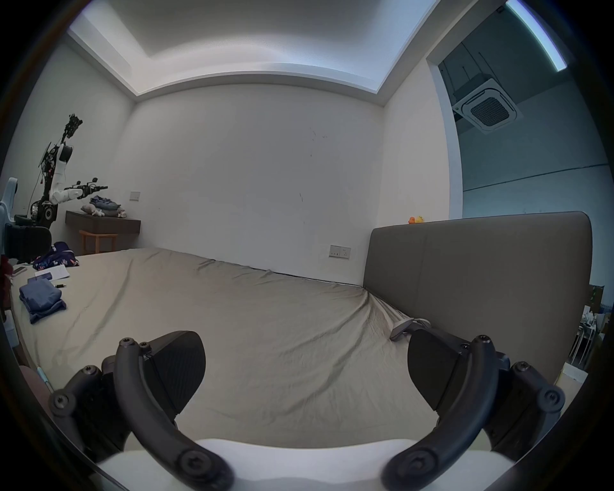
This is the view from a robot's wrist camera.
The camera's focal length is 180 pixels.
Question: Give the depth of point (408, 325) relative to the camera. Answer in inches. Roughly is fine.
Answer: 22

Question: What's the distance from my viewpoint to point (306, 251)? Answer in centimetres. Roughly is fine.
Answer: 147

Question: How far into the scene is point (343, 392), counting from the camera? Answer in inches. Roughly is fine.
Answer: 12

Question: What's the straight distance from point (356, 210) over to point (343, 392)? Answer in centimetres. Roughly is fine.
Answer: 137

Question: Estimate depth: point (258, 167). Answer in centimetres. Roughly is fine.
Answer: 140

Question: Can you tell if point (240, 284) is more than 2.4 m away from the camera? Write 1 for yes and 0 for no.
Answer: 0

